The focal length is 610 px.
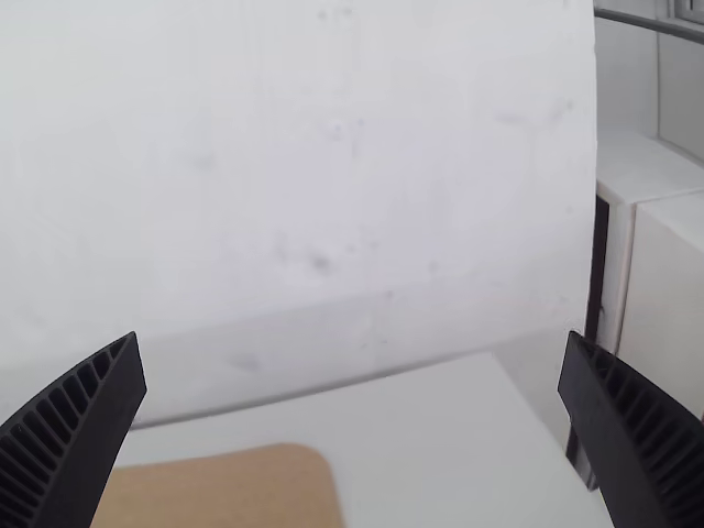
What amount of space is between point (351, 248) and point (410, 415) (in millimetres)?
326

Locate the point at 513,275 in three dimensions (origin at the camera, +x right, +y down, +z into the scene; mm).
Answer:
(225, -3, 868)

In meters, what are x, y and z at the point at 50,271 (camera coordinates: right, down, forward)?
(-0.418, -0.009, 0.721)

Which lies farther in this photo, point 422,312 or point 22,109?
point 422,312

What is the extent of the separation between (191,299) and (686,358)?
27.78 inches

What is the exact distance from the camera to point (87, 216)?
0.701m

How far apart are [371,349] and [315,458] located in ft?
1.319

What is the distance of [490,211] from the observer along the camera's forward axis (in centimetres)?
81.5

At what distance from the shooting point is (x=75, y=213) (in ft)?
2.284

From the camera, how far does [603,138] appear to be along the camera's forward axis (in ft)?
3.596

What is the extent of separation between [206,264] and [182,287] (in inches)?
1.86

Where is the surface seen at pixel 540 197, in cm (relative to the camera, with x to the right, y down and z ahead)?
(25.6, -11.4, 82.2)

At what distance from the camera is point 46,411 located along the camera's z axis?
99mm

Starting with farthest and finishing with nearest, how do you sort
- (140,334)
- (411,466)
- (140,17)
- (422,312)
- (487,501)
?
(422,312) → (140,334) → (140,17) → (411,466) → (487,501)

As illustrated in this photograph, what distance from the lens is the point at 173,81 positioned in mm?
656

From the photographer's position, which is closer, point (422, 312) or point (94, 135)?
point (94, 135)

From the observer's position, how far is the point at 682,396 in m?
0.775

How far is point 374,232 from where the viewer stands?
0.794 meters

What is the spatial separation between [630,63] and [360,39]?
1464mm

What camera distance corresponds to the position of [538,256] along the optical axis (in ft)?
2.830

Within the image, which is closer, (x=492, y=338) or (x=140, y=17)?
(x=140, y=17)

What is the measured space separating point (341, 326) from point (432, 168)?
0.252m

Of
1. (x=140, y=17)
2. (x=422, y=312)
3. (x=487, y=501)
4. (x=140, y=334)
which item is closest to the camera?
(x=487, y=501)
